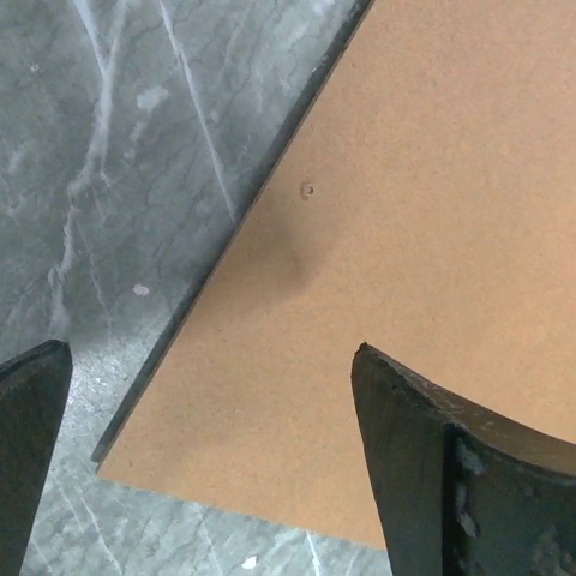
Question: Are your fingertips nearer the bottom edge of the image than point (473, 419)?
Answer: No

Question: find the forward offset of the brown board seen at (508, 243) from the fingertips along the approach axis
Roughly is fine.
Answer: Around 7 cm

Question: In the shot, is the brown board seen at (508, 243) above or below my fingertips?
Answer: Above

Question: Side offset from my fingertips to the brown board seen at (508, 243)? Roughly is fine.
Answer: Right by 12 cm

